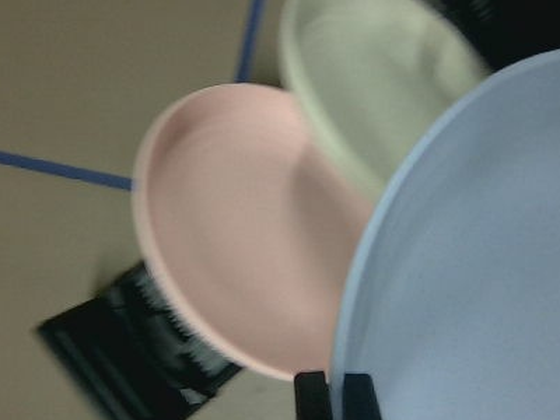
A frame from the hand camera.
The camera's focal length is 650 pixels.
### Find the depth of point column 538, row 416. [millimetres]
220 millimetres

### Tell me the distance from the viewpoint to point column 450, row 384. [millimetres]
208 millimetres

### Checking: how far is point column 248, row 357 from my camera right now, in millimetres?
344 millimetres

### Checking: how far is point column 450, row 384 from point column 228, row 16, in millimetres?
349 millimetres

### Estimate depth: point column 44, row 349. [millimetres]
520 millimetres

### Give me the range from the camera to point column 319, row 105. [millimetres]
336 millimetres

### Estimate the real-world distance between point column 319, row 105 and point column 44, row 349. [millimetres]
323 millimetres

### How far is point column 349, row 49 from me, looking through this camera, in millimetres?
393 millimetres

